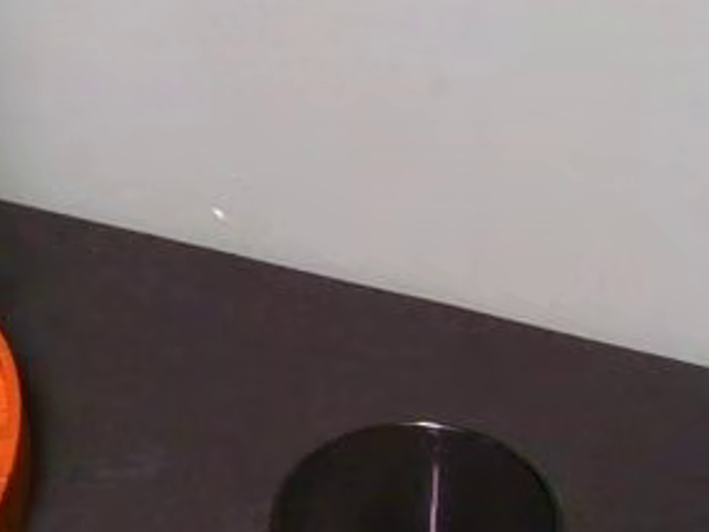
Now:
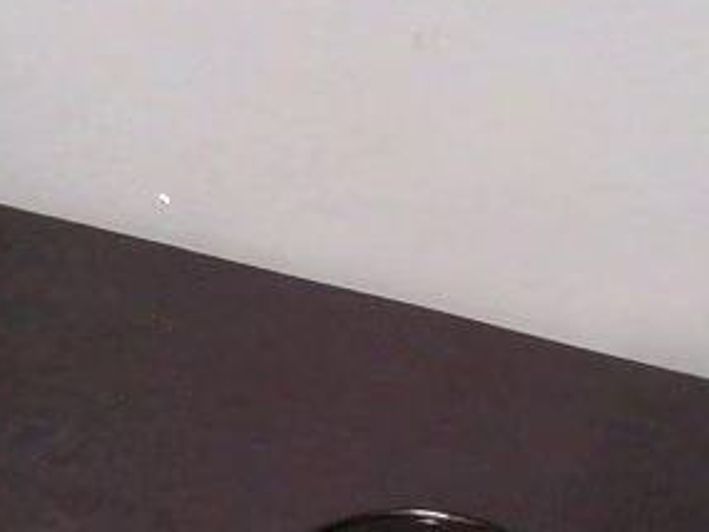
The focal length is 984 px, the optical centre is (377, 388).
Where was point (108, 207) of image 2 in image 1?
[171, 219]
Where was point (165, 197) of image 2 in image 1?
[219, 212]
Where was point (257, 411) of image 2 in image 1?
[305, 375]
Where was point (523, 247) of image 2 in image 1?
[518, 252]
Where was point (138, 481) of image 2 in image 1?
[213, 422]
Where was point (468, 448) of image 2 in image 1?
[475, 403]
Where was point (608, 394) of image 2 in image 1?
[585, 366]
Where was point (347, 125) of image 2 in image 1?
[378, 152]
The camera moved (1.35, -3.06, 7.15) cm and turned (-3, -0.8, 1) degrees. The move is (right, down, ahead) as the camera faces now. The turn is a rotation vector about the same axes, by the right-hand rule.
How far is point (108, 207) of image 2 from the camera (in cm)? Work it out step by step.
In image 1: (171, 219)
Lens distortion: small
Corrected for the turn = (171, 219) rotated by (3, 0.8, -1) degrees = (180, 170)
Shift in x = 180 - 108 = 72 px
Pixels from centre = 180 - 377 = -197 px
Depth = (focal length * move right - pixels from centre * move ahead) / shift = (984 * 1.35 - (-197) * 7.15) / 72 = (1328.4 - (-1408.55)) / 72 = 2736.95 / 72 = 38.0 cm
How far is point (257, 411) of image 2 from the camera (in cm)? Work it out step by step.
In image 1: (305, 375)
Lens distortion: small
Corrected for the turn = (305, 375) rotated by (3, 0.8, -1) degrees = (318, 325)
Shift in y = 325 - 411 = -86 px
Pixels from centre = 325 - 388 = -63 px
Depth = (focal length * move down - pixels from centre * move ahead) / shift = (984 * (-3.06) - (-63) * 7.15) / (-86) = (-3011.04 - (-450.45)) / (-86) = -2560.59 / (-86) = 29.8 cm
